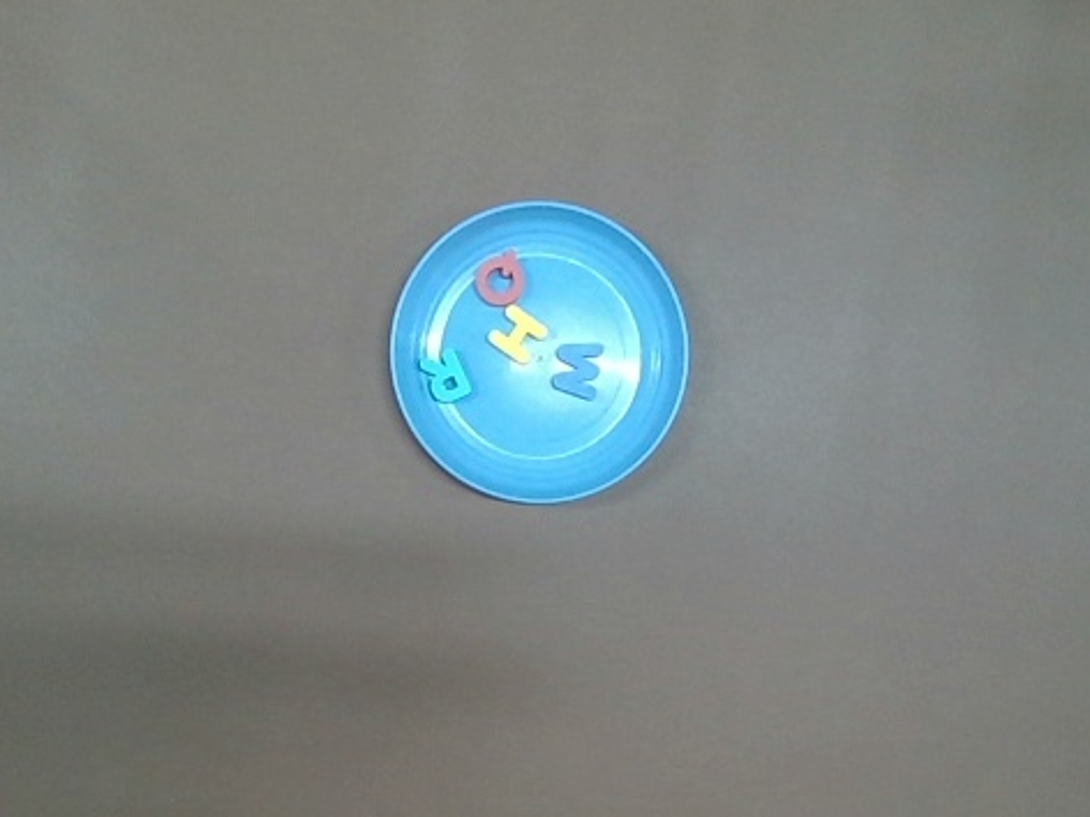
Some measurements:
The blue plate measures 0.195 metres across.
